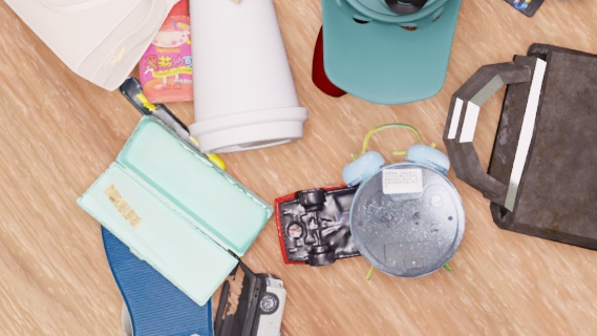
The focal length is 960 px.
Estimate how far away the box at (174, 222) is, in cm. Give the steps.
Edges: (112, 162), (238, 261)
Physical size across the line of sight ≈ 18.0 cm
Size in pixels = √((238 - 112)² + (261 - 162)²) = 160 px
Depth = focal length · physical size / size in pixels = 960 · 18.0 / 160 = 108.0 cm
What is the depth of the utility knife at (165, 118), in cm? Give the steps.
Edges: (125, 79), (224, 170)
Physical size across the line of sight ≈ 15.6 cm
Size in pixels = √((224 - 125)² + (170 - 79)²) = 134 px
Depth = focal length · physical size / size in pixels = 960 · 15.6 / 134 = 111.8 cm
